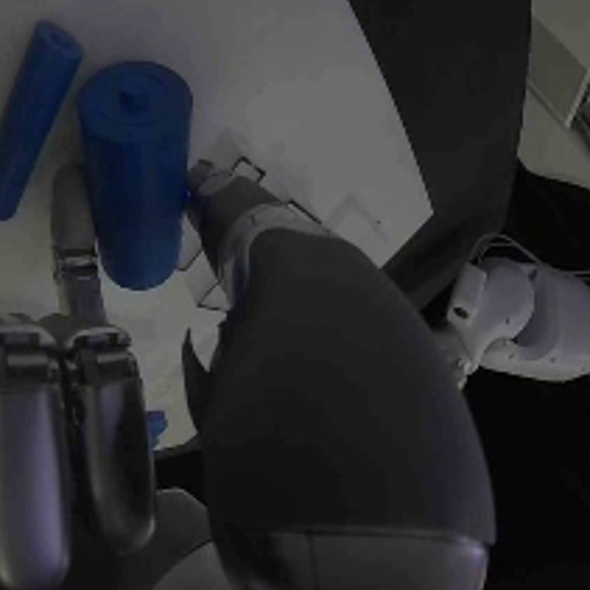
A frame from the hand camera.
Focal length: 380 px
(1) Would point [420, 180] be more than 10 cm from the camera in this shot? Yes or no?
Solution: yes
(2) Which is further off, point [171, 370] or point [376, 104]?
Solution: point [171, 370]
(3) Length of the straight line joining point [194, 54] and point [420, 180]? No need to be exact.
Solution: approx. 22 cm
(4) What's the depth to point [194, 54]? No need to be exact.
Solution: approx. 11 cm
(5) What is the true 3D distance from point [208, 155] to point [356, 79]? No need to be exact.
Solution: approx. 8 cm
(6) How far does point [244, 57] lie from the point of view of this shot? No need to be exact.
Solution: approx. 13 cm
